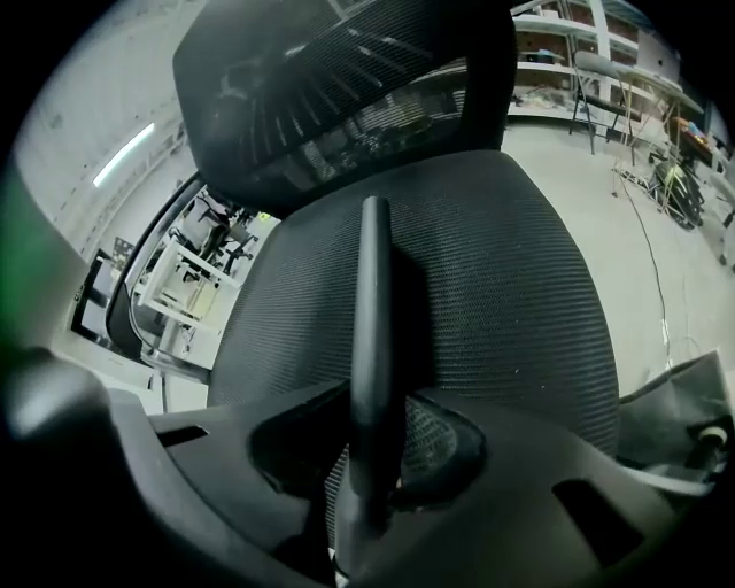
Camera distance of the spot at column 473, row 171? Reply in plain English.

Looks like 161 mm.

From the camera's point of view, how much farther is the spot at column 312, row 250 than the spot at column 498, row 249? Reply in plain English.

Around 112 mm, I think.

Estimate, in the real 3D scene, the distance from the spot at column 327, row 141 to the spot at column 473, row 171. Reply in plain English.

200 mm or so.

Work out how far the spot at column 516, row 248 is from the camera's viewpoint. Reply in plain English.

109 mm.

